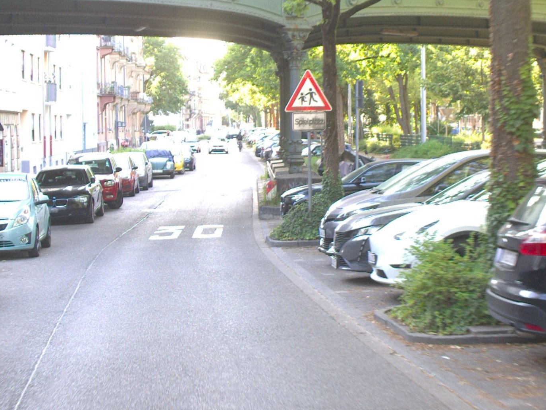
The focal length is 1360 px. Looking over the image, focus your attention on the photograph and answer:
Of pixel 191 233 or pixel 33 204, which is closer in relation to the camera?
pixel 33 204

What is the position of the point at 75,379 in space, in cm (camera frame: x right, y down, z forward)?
(-149, 131, 1023)

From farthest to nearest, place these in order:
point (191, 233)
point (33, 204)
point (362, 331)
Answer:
point (191, 233), point (33, 204), point (362, 331)

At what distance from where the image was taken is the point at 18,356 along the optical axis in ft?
37.9

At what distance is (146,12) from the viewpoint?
35.9 metres

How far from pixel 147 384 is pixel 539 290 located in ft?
9.40

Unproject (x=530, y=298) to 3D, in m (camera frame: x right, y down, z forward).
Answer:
(1.86, 0.67, 9.88)

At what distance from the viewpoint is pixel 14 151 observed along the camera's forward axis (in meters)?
50.5

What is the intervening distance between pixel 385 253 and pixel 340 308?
31.2 inches

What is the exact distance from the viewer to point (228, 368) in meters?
10.6

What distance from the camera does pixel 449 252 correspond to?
12359 millimetres

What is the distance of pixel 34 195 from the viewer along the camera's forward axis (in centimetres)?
2573

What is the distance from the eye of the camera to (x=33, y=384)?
999 cm

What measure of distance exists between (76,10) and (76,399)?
26.4 meters

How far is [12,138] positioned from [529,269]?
139 feet

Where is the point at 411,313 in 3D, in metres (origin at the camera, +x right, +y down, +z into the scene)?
(1.27, 0.98, 12.50)

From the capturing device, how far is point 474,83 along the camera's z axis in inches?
2526

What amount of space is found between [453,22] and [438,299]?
31.1 meters

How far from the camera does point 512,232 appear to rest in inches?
416

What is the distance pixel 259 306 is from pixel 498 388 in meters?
5.84

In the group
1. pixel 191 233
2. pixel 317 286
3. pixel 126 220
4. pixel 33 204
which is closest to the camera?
pixel 317 286

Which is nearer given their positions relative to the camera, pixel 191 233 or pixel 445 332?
pixel 445 332
